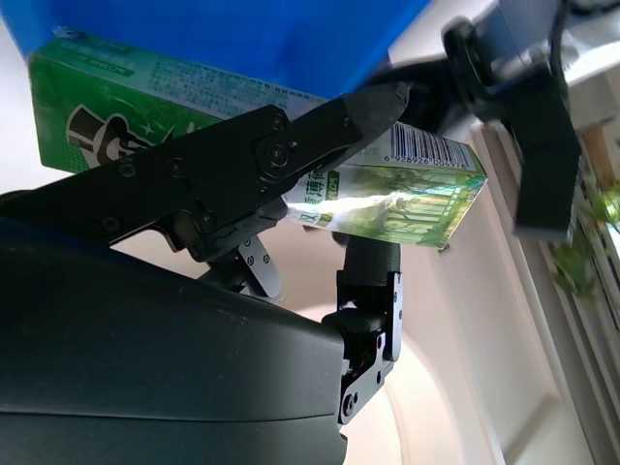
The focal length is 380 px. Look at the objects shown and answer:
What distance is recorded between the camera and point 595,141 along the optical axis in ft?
7.676

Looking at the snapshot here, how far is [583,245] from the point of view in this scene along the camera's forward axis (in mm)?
2469

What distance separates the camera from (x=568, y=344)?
98.90 inches

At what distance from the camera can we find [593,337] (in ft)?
8.256

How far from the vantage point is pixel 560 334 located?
2.496 m

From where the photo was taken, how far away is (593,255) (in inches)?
96.67

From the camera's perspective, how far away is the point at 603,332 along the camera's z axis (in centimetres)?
248.6
